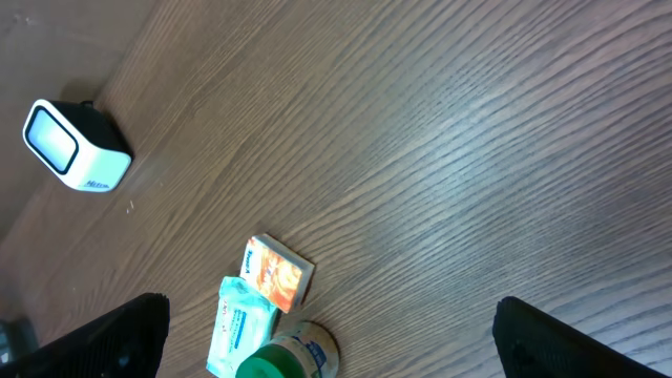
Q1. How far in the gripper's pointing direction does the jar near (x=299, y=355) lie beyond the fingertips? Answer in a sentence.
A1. The along-axis distance from the fingertips to the jar near (x=299, y=355) works out to 14.5 cm.

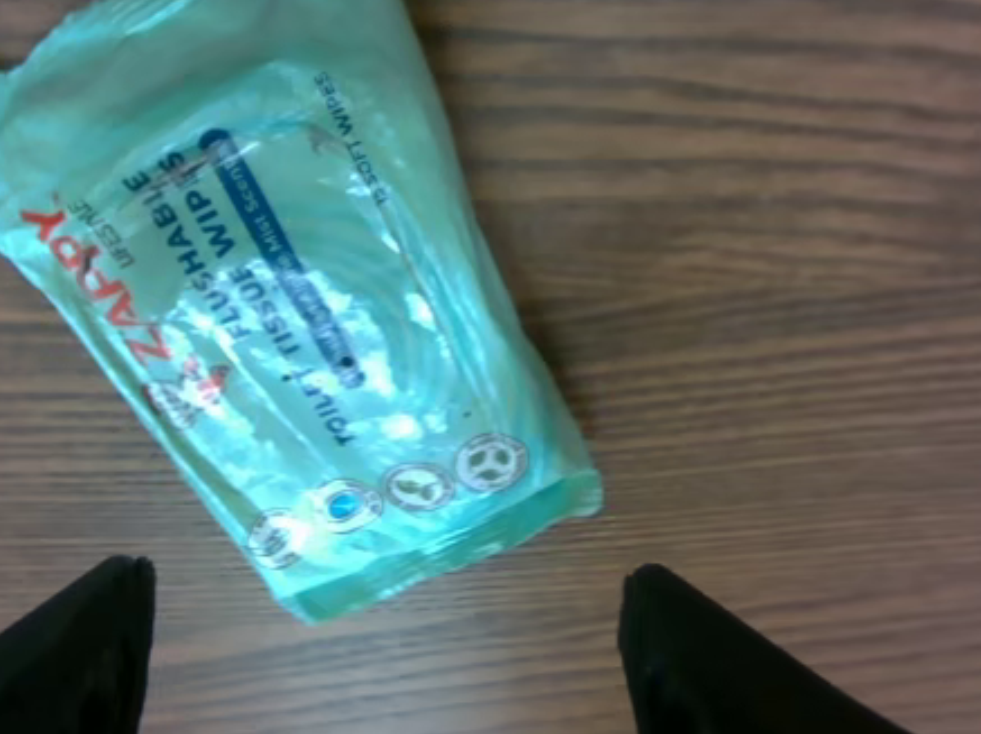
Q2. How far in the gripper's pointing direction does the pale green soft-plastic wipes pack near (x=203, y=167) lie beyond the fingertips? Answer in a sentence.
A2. The along-axis distance from the fingertips to the pale green soft-plastic wipes pack near (x=203, y=167) works out to 3.6 cm.

